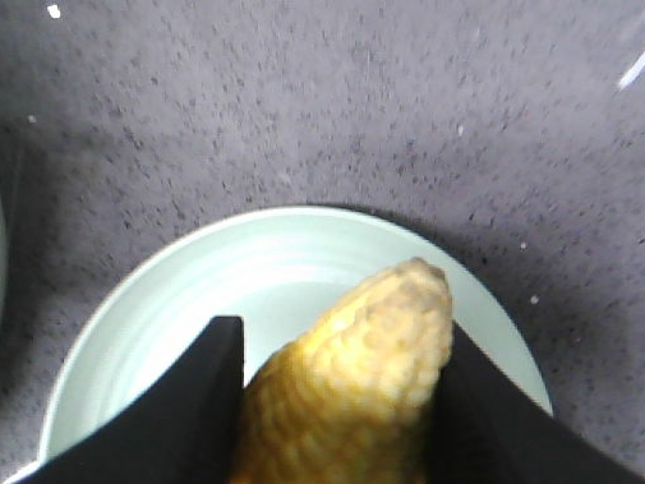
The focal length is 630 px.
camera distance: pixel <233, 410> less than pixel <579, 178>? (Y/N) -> Y.
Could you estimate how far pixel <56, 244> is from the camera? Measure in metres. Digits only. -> 0.292
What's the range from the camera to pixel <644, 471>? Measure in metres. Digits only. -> 0.273
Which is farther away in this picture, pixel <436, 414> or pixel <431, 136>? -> pixel <431, 136>
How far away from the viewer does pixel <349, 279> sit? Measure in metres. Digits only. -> 0.270
